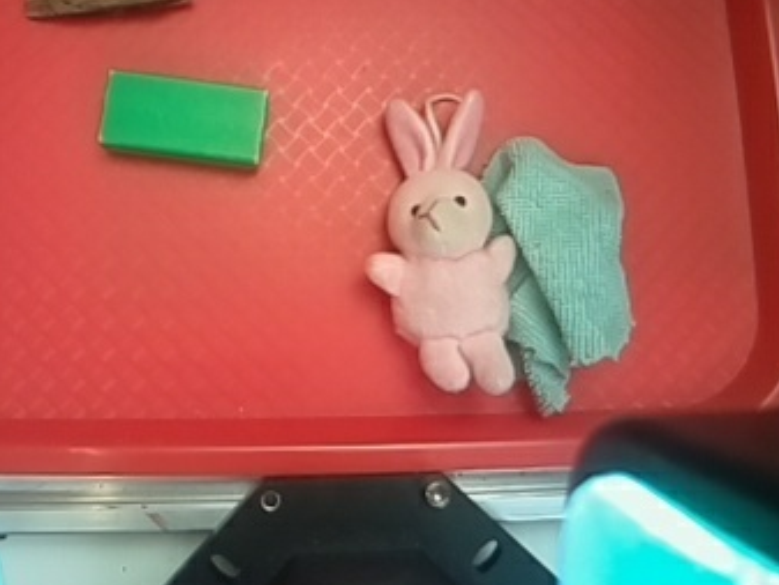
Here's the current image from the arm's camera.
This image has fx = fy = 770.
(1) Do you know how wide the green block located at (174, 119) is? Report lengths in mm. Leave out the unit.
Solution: 30
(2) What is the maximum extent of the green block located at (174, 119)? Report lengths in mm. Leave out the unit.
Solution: 62
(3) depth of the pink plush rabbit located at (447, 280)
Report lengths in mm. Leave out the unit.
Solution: 274
